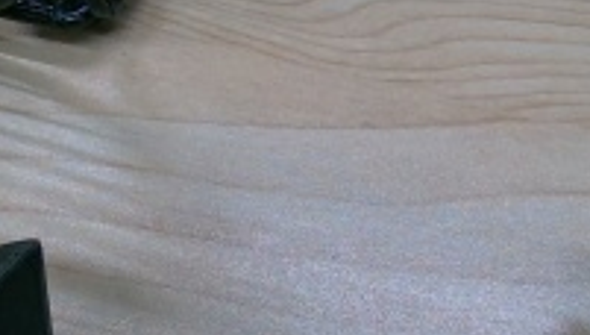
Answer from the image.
<question>Work out how much farther the spot at pixel (532, 7) lies from the camera than the spot at pixel (77, 227) does. Report lengths in centimeters.</question>
<answer>3.0</answer>
<question>camera to the spot at pixel (518, 48) distance pls
Report lengths in centimeters.</question>
<answer>13.3</answer>
<question>What's the z-distance of the spot at pixel (312, 292) from the camera, in centimeters?</question>
<answer>10.3</answer>
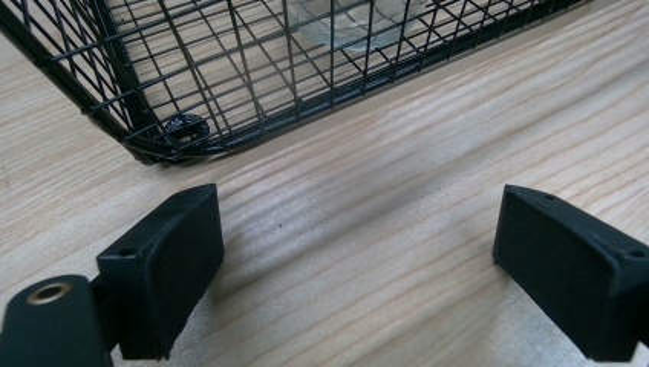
<question>Work out how much farther the spot at pixel (528, 87) lies from the camera than the spot at pixel (530, 329) does. Report lengths in centimeters.</question>
<answer>4.1</answer>
<question>camera to the spot at pixel (386, 90) distance pls
Report lengths in centimeters.</question>
<answer>13.0</answer>
<question>What's the z-distance of the spot at pixel (71, 107) from the camera, in centimeters?</question>
<answer>12.7</answer>
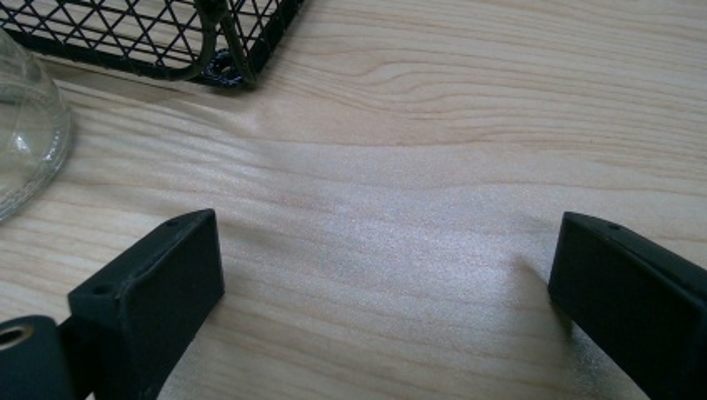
<question>Work out how much farther the spot at pixel (394, 189) lies from the camera than the spot at pixel (621, 227) does. Report lengths in centimeters.</question>
<answer>3.8</answer>
<question>camera to the spot at pixel (95, 194) distance pls
Report lengths in centimeters.</question>
<answer>11.1</answer>
<question>What's the z-distance of the spot at pixel (576, 67) from the camera, in centimeters?</question>
<answer>13.6</answer>
